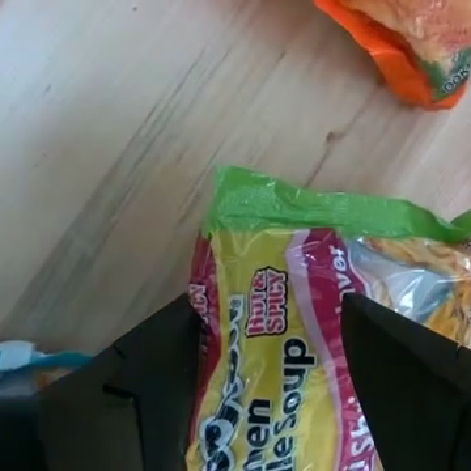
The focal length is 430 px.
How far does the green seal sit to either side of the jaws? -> Around 2.0 centimeters to the right.
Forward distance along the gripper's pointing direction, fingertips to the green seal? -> Approx. 2.4 centimeters.
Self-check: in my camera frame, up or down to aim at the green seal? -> Direction: up.
